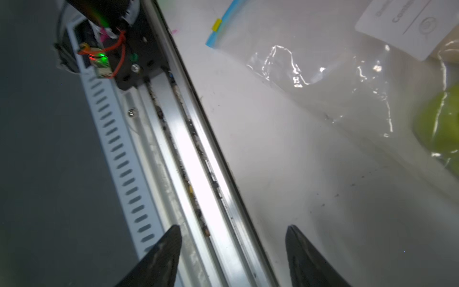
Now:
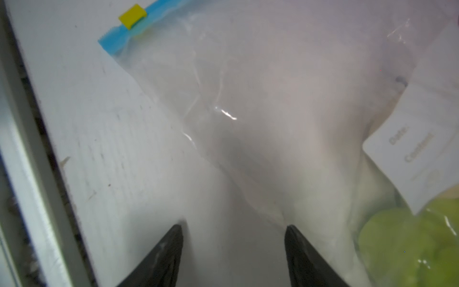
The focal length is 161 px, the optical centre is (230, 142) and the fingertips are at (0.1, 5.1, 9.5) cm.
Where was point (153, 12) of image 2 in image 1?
[224, 18]
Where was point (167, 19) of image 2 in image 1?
[232, 17]
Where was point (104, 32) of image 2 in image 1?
[207, 38]
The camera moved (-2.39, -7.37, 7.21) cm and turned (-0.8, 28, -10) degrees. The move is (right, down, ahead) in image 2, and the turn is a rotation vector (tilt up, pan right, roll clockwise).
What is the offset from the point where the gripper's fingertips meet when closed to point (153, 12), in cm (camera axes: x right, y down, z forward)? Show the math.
In image 1: (224, 18)
Lens distortion: small, but non-square pixels can throw off triangulation
Depth ≈ 9.8 cm
Right of the camera ≈ -4.7 cm
Down from the camera ≈ -7.4 cm
From the fingertips = (right, down, depth) - fingertips = (-4.7, -7.4, 9.8) - (0.1, 5.1, 9.5) = (-4.8, -12.5, 0.3) cm
Would the fingertips close on that exact spot? no
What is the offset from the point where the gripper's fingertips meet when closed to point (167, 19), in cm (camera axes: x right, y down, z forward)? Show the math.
In image 1: (232, 17)
Lens distortion: small, but non-square pixels can throw off triangulation
Depth ≈ 10.1 cm
Right of the camera ≈ -3.9 cm
Down from the camera ≈ -7.2 cm
From the fingertips = (right, down, depth) - fingertips = (-3.9, -7.2, 10.1) - (0.1, 5.1, 9.5) = (-4.0, -12.3, 0.6) cm
Would the fingertips close on that exact spot? no
